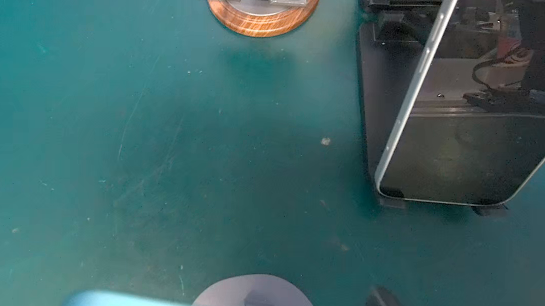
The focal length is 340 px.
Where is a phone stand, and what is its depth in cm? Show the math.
Position in the image: (293, 301)
Edges: (207, 287), (311, 304)
Size in pixels = √((311 - 207)² + (304 - 287)²) = 105 px
Actual size ≈ 6.0 cm
Distance from the camera = focal length · actual size / size in pixels = 340 · 6.0 / 105 = 19.4 cm
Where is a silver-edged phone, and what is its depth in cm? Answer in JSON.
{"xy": [525, 47], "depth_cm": 13.0}
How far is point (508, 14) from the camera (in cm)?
12.3
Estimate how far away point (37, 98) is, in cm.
25.7
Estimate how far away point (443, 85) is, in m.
0.143
